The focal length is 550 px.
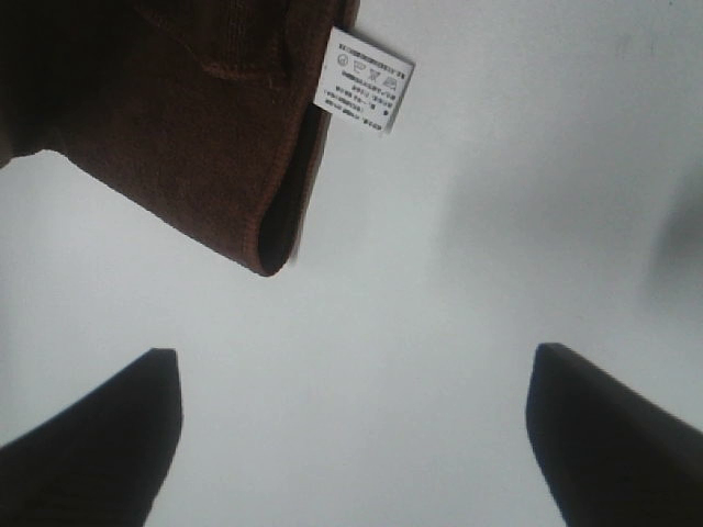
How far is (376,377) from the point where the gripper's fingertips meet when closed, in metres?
0.085

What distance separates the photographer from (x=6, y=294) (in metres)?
0.329

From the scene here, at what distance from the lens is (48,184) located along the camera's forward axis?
0.273 m

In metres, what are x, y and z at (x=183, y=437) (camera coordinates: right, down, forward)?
(-0.084, 0.097, 0.277)

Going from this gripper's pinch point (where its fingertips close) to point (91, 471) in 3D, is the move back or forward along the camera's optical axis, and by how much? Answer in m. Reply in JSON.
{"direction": "back", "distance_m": 0.038}

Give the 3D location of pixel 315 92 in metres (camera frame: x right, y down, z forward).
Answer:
(-0.012, -0.049, 0.177)

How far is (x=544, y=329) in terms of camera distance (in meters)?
0.164

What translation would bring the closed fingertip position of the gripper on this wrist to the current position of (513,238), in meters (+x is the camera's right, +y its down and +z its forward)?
(0.047, -0.033, 0.041)

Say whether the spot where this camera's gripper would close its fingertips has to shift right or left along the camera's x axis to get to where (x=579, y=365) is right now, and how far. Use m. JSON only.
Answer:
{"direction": "right", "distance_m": 0.043}

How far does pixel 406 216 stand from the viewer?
0.580 ft

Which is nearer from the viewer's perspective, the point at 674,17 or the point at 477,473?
the point at 674,17

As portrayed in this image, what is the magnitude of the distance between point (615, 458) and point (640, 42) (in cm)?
9.7

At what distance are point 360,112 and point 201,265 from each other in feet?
0.341

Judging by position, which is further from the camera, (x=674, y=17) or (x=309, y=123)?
(x=309, y=123)

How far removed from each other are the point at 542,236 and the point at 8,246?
0.950 feet

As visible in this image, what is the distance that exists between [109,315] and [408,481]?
169 millimetres

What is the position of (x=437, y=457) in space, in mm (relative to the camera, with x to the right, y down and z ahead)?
(31, 76, 198)

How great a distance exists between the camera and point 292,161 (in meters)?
0.189

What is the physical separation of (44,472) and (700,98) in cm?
14.8

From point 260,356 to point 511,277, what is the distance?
116mm

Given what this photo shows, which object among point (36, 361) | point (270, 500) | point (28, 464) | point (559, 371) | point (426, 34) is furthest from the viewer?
point (36, 361)

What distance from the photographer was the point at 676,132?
0.133 meters

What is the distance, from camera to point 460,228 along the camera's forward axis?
0.551 feet

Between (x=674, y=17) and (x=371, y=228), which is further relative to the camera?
(x=371, y=228)

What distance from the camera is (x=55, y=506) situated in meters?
0.072

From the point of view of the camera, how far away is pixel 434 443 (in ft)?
0.647

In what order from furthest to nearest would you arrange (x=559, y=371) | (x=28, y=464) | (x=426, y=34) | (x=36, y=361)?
1. (x=36, y=361)
2. (x=426, y=34)
3. (x=559, y=371)
4. (x=28, y=464)
